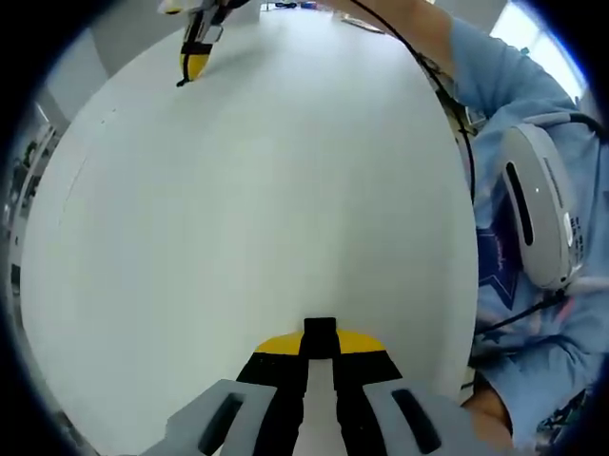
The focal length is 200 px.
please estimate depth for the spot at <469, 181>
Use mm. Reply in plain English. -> Around 179 mm.
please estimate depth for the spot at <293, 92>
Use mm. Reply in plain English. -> Around 189 mm.
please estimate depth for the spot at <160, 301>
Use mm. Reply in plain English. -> Around 116 mm.
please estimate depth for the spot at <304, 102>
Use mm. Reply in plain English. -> Around 185 mm.
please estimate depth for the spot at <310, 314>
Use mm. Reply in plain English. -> Around 126 mm.
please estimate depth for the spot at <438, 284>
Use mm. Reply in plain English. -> Around 139 mm.
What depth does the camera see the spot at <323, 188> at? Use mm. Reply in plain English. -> Depth: 153 mm.
